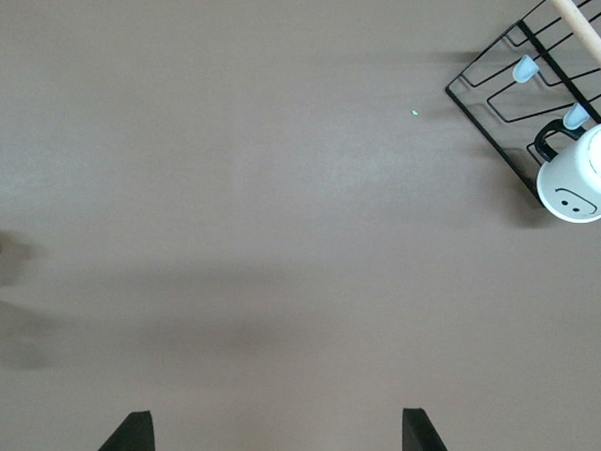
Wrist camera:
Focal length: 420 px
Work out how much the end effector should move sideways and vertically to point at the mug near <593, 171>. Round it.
12 in right, then 5 in up
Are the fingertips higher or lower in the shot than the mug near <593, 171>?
lower
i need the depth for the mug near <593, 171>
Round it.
17 in
